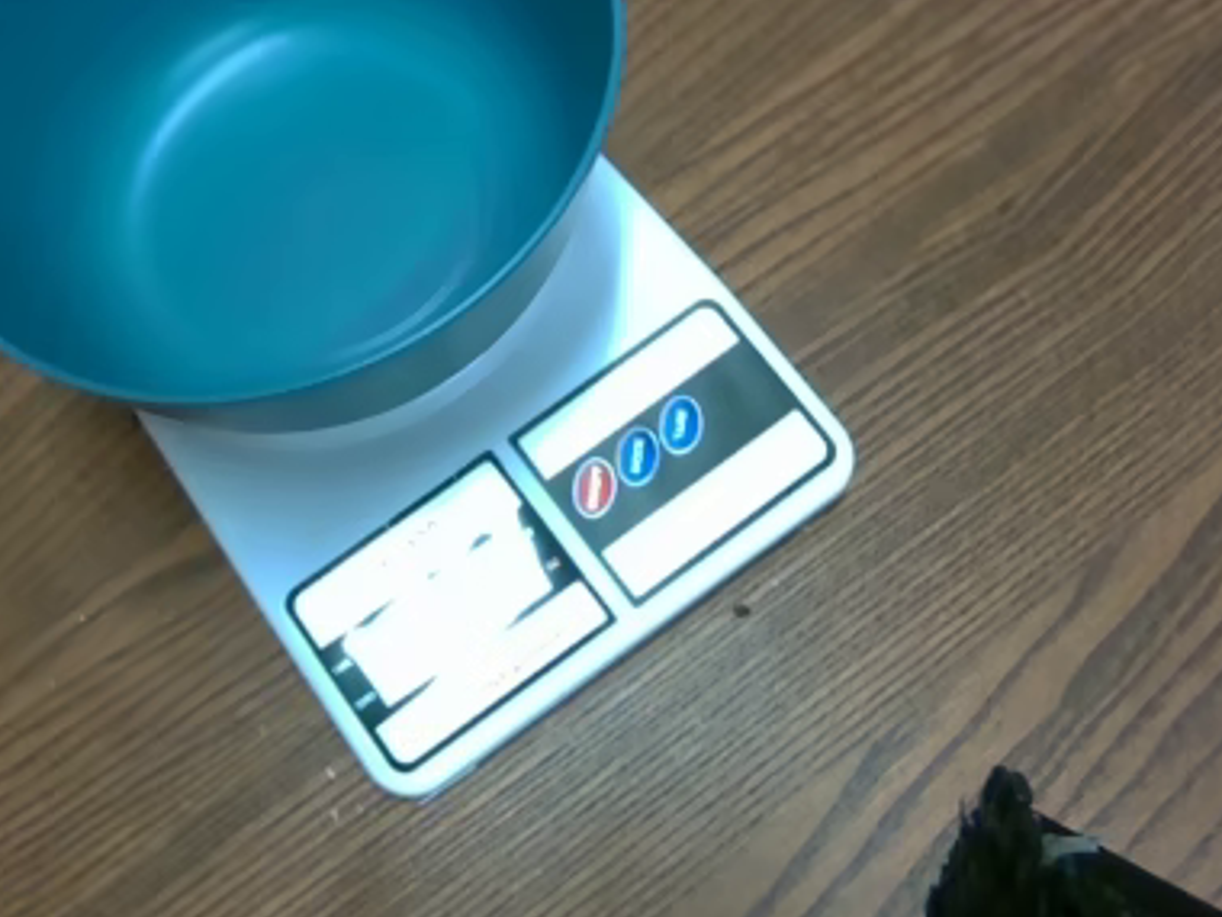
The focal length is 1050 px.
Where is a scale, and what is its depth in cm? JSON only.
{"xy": [471, 538], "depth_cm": 27.5}
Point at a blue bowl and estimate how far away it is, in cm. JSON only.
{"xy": [255, 104], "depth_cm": 30.2}
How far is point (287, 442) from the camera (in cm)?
28.9
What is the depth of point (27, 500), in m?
0.318
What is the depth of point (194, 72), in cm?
30.0
